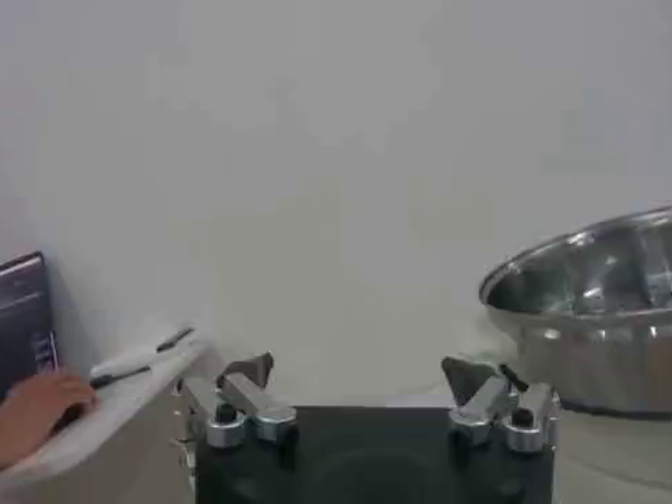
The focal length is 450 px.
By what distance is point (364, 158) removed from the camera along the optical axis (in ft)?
2.359

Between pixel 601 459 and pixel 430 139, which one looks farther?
pixel 430 139

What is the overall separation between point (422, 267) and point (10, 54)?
0.811 m

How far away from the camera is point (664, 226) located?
1.558 ft

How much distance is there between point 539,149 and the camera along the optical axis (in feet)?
2.183

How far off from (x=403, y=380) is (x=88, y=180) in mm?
662

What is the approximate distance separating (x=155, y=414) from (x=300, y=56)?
702 millimetres

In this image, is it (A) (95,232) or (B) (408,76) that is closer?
(B) (408,76)

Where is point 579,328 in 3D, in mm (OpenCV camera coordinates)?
(162, 51, 298)

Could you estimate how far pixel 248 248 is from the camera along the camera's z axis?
2.566 feet

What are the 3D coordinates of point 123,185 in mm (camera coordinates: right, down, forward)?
(-376, -118, 801)

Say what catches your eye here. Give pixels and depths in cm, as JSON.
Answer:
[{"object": "steamer", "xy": [650, 321], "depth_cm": 26.7}]

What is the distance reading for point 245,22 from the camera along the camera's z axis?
71.6cm

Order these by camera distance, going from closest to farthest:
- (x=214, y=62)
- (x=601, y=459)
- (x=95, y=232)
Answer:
(x=601, y=459)
(x=214, y=62)
(x=95, y=232)

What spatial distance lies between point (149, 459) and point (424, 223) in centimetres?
69.9

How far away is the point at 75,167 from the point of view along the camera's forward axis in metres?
0.810

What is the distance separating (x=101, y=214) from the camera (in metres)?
0.817

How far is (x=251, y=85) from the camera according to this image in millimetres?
732
